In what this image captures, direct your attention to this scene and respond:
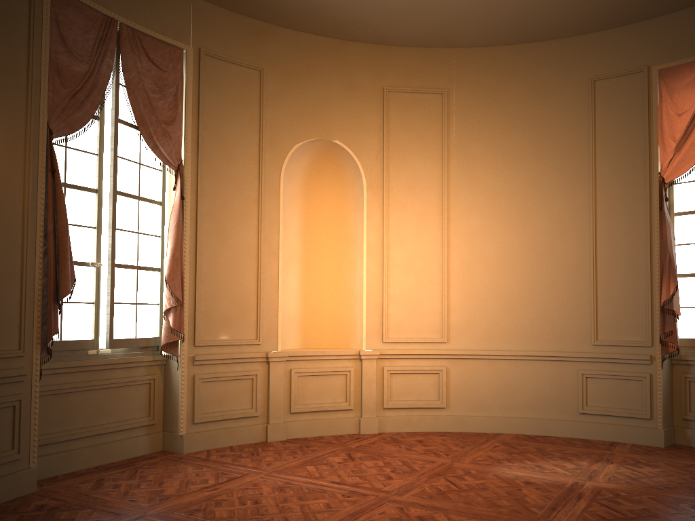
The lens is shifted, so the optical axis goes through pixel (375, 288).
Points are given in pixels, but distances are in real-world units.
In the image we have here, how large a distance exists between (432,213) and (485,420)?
7.64 ft

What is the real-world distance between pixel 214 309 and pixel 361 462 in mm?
2006

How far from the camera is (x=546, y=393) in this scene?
6395mm

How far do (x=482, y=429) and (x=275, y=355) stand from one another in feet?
7.78

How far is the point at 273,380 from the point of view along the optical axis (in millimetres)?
6039

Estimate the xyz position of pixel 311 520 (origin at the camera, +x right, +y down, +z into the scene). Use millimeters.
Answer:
(-392, 1436, 3717)

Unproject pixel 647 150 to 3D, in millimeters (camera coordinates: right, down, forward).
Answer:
(2719, -1378, 6005)

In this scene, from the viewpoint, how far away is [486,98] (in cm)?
668

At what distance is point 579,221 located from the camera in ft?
20.8

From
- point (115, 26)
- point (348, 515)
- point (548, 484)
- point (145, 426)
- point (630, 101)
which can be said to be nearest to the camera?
point (348, 515)

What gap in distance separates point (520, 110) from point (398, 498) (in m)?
4.42

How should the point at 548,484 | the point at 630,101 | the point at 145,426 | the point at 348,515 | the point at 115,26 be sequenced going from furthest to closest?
the point at 630,101 > the point at 145,426 > the point at 115,26 > the point at 548,484 > the point at 348,515

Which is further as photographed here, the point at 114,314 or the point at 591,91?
the point at 591,91

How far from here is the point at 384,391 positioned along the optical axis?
6495mm

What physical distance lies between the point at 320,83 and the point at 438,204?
183cm

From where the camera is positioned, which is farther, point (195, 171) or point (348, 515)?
point (195, 171)

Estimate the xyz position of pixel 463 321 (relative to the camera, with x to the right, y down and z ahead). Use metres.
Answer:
(0.96, 0.36, 6.60)

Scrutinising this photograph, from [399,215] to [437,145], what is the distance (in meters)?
0.90

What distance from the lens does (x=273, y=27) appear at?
6.22 meters

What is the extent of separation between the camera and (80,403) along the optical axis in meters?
4.92

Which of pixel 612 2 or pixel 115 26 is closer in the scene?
pixel 115 26

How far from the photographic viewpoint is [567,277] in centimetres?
637

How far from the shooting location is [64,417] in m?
4.80
